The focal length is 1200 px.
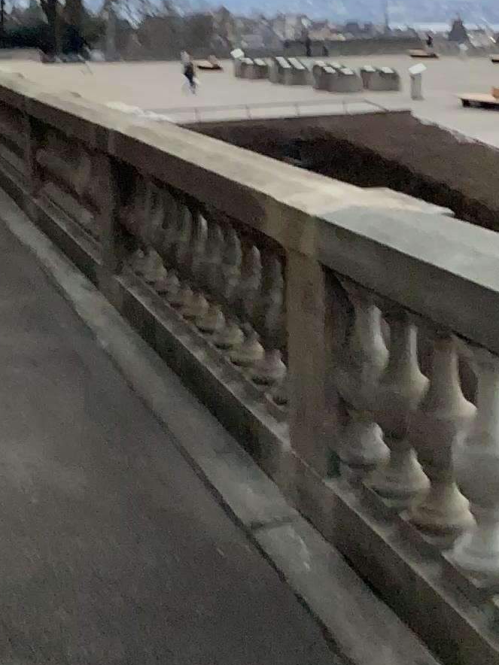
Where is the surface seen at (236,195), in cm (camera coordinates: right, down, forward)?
(-5, -51, 448)

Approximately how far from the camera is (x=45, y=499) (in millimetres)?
4327

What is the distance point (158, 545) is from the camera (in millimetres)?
3980

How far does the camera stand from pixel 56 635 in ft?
11.3

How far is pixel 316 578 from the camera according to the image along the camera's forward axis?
3733 millimetres

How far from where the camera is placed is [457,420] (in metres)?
3.24

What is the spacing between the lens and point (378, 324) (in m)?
3.70

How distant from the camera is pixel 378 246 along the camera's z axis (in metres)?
3.34

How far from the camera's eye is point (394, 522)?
11.8ft

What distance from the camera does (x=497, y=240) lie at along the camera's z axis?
3.17 metres

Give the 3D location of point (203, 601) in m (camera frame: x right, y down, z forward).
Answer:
(-0.13, 0.78, 3.62)
